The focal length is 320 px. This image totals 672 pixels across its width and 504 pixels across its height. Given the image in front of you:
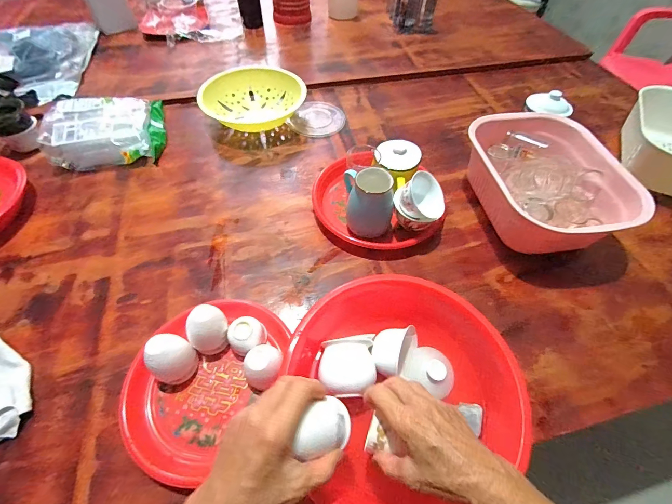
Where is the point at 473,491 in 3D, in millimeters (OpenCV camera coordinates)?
(106, 184, 244)

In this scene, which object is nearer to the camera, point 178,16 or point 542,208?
point 542,208

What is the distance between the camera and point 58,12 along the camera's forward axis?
1072mm

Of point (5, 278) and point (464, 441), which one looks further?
point (5, 278)

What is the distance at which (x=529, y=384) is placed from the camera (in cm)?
45.3

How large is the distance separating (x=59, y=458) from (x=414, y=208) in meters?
0.585

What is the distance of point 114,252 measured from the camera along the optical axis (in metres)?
0.571

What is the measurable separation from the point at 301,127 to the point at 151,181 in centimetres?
36.1

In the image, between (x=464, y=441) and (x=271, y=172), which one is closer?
(x=464, y=441)

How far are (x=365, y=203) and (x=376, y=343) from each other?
9.36 inches

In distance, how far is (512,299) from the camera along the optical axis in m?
0.520

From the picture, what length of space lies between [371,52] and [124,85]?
2.333 ft

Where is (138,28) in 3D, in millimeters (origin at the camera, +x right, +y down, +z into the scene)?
(-626, -707, 1007)

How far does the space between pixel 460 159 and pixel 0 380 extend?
2.882 feet

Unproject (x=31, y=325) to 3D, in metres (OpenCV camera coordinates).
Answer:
(-0.472, 0.113, 0.493)

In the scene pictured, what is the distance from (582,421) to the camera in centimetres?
42.0

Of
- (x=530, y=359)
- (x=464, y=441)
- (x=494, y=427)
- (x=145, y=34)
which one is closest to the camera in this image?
(x=464, y=441)

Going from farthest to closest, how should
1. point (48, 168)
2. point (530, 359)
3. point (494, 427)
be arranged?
point (48, 168), point (530, 359), point (494, 427)

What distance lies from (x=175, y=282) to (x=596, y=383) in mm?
664

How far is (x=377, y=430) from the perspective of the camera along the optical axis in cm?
32.0

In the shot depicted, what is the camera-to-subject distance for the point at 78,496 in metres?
0.373

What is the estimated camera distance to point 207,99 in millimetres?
797

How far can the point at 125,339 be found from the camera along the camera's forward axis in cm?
47.9
